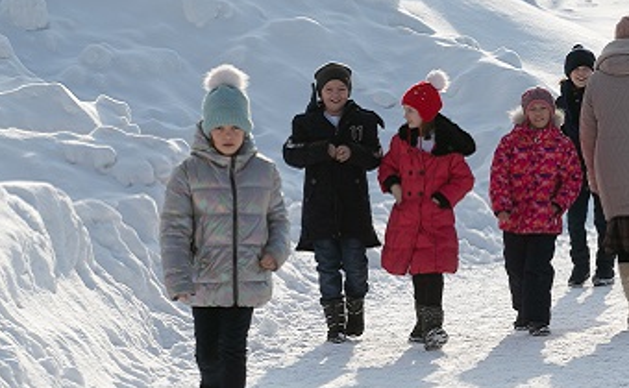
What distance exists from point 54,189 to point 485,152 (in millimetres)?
9537

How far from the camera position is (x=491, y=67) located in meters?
31.0

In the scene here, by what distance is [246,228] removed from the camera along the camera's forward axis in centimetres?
1361

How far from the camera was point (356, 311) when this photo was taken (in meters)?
18.7

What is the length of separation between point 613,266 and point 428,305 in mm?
4023

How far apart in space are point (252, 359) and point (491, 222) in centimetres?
770

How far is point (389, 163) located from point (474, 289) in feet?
10.7

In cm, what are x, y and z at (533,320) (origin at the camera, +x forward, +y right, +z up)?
(1865, 111, -64)

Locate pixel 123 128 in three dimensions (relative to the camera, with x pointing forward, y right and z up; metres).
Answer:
(24.61, -1.28, 0.44)

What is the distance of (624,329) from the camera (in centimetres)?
1871

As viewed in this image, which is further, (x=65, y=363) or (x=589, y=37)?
(x=589, y=37)

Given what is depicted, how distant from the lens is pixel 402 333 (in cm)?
1915

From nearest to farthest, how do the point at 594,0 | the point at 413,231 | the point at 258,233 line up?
the point at 258,233 → the point at 413,231 → the point at 594,0

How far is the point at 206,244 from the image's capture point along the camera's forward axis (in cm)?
1363

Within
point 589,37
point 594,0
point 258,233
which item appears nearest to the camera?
point 258,233

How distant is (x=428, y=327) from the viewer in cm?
1811

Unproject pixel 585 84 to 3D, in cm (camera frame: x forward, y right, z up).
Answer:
(2098, 155, 63)

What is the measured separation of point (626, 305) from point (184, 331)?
3.19m

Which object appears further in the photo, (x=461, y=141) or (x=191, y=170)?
(x=461, y=141)

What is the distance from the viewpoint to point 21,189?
18858 mm

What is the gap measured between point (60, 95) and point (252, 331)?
632cm

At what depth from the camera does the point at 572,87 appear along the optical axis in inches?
853

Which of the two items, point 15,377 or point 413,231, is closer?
point 15,377
